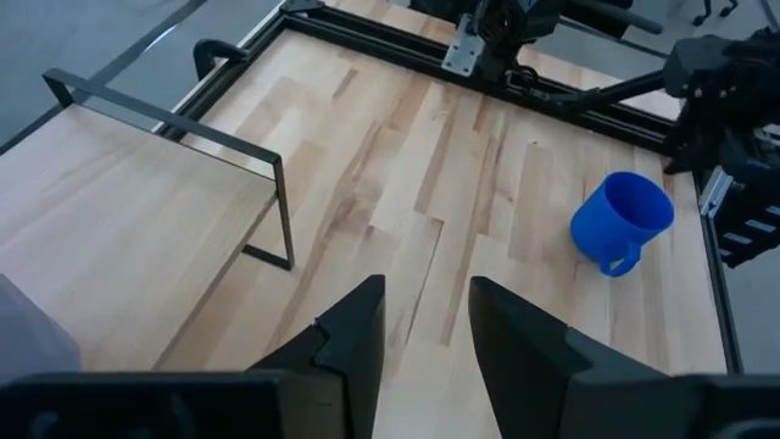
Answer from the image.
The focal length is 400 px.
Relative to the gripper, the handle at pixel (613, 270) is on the right.
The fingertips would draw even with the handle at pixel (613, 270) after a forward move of 33 centimetres.
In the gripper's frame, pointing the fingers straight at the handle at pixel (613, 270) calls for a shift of 25 centimetres right and 16 centimetres down.
